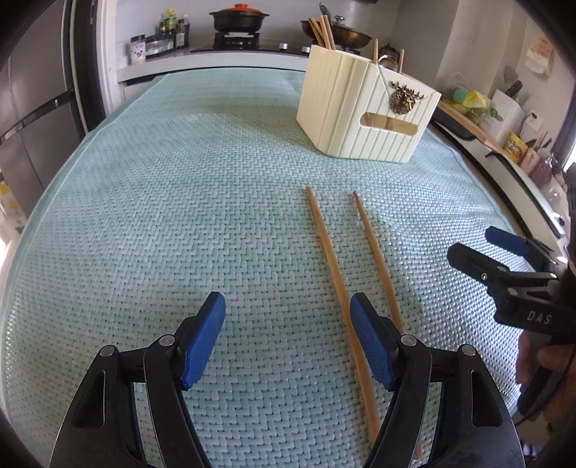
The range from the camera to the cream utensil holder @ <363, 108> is 19.9 centimetres.
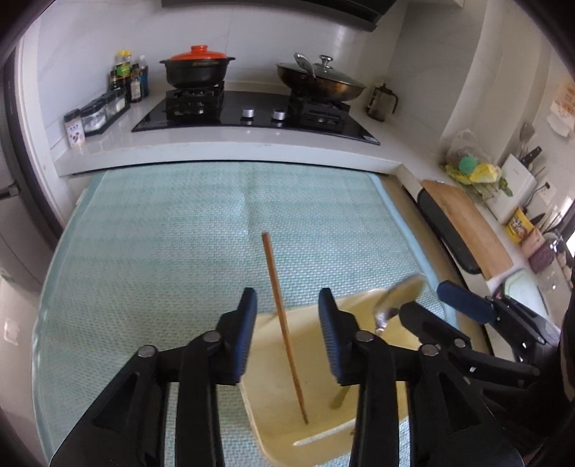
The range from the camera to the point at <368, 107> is 93.0 centimetres.
